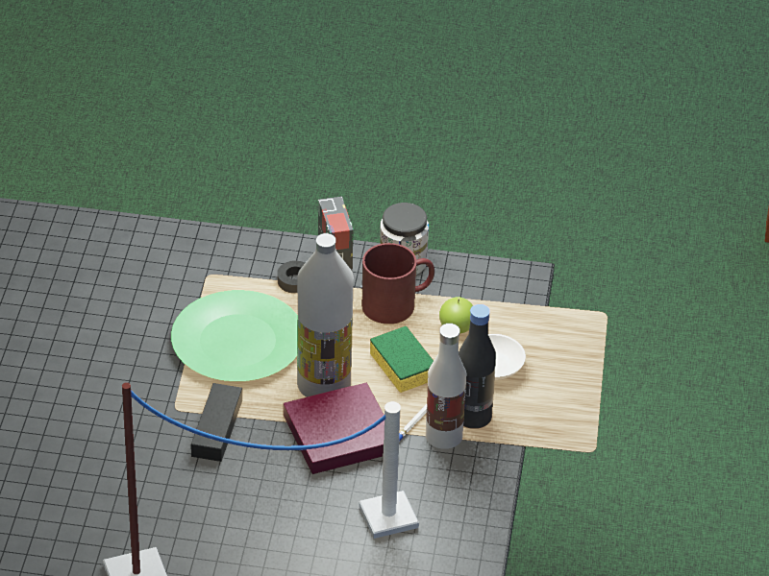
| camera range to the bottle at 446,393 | 4.3 metres |
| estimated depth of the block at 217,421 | 4.4 metres |
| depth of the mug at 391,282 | 4.6 metres |
